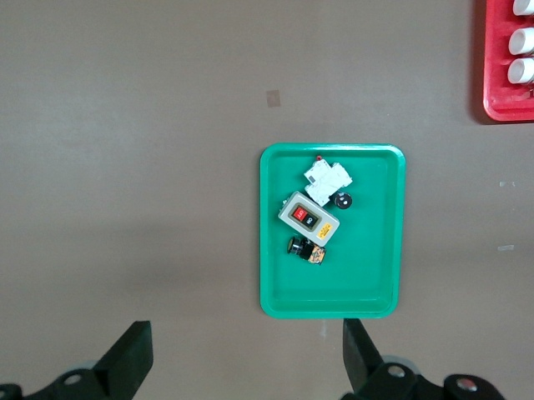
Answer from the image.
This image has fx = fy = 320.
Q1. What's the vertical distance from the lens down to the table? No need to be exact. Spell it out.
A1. twenty-four inches

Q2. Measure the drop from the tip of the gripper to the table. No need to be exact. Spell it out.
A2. eighteen inches

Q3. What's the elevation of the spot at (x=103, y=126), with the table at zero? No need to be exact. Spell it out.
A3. zero inches

